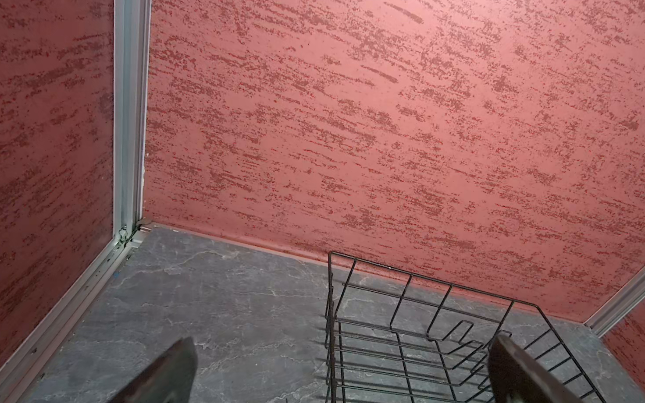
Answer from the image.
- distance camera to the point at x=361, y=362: 495 mm
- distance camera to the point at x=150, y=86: 485 mm
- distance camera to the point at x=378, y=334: 549 mm
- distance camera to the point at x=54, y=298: 467 mm
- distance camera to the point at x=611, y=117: 499 mm
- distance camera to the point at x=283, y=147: 535 mm
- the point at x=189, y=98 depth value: 493 mm
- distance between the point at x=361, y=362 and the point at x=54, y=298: 470 mm
